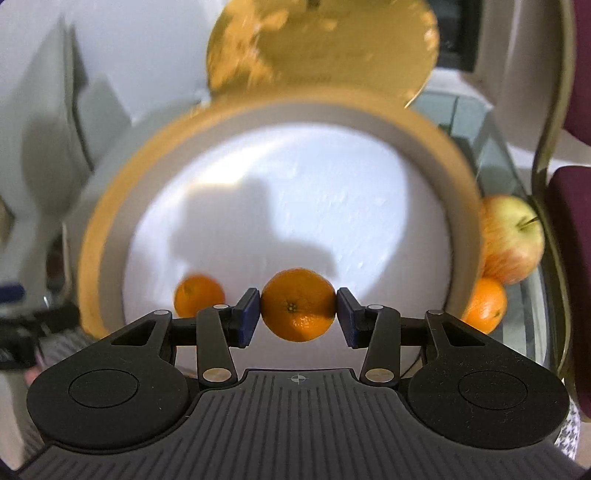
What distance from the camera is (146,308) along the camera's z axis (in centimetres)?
24.6

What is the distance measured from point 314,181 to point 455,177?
0.146 metres

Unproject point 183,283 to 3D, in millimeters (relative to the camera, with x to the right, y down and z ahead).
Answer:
(-97, 36, 211)

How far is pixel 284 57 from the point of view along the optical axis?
1.154ft

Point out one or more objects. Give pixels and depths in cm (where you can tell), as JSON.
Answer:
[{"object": "apple", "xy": [511, 238], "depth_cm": 16.8}, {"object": "glass bench", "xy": [517, 325]}, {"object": "gold-rimmed box", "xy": [458, 206], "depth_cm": 20.4}]

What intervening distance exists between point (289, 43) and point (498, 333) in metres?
0.479

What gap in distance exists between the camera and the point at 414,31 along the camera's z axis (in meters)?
0.286

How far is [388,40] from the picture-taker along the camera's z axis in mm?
302

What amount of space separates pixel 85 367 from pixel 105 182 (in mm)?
502

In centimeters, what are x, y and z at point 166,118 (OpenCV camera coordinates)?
(-27.9, -24.8, 48.6)

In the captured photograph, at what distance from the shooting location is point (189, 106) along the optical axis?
522 millimetres

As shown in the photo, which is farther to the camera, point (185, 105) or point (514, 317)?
point (185, 105)

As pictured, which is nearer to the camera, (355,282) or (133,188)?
(355,282)

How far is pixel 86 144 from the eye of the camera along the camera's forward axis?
49.8 centimetres

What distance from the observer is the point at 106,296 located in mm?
235

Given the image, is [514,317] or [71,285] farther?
[71,285]

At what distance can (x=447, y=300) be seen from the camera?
197mm

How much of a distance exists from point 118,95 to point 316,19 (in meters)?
0.557
